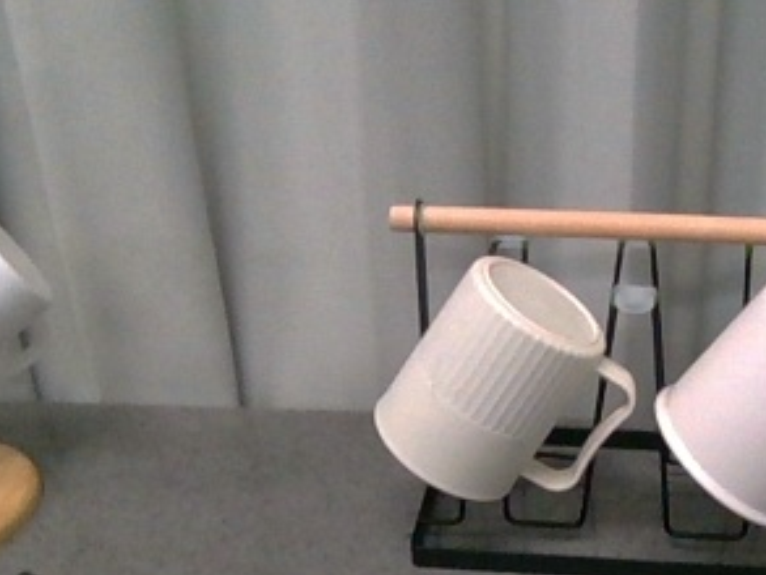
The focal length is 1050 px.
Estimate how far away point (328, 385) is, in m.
0.700
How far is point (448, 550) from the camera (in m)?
0.555
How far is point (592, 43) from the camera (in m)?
0.582
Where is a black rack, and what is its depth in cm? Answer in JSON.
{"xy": [660, 531], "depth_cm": 57.9}
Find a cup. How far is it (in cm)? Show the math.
Location: (511, 351)
Opposite edges: (445, 492), (576, 300)
Apparent size = sqrt((576 - 445)^2 + (492 - 300)^2) = 232 px
Actual size: about 11.4 cm
Depth = focal length * actual size / apparent size = 1050 * 11.4 / 232 = 51.6 cm
